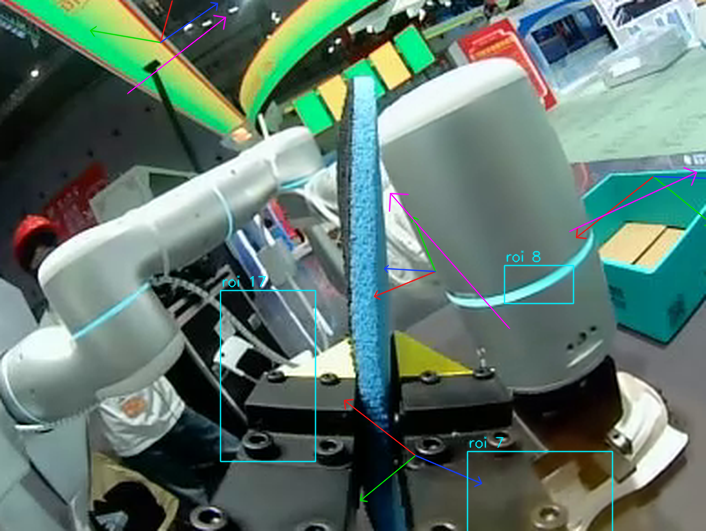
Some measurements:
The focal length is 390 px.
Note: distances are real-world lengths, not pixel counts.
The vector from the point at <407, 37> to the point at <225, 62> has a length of 13.2 ft.
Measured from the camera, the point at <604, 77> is 16.8 ft away.
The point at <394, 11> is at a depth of 23.6 ft.
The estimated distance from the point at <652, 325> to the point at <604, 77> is 22.7 ft.
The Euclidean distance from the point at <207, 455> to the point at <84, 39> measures 20.6 ft.
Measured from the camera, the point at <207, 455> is 4.3 ft away.
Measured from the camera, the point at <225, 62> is 23.8 ft away.
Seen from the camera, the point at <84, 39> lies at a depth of 14.0 ft.
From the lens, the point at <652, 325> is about 1.5 ft away.
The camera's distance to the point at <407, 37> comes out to 22.9 ft.
